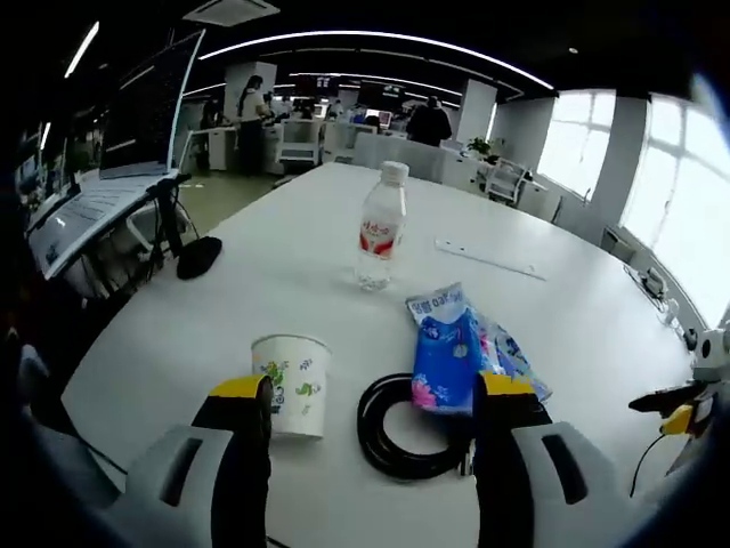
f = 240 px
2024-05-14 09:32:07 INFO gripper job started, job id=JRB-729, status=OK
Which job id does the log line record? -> JRB-729
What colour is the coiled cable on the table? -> Black
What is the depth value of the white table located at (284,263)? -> approx. 14.1 inches
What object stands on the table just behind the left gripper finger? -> Cup
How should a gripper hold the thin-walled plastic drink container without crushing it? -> Gently, around its middle
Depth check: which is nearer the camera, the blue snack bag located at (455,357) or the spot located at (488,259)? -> the blue snack bag
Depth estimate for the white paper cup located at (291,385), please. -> approx. 6.0 inches
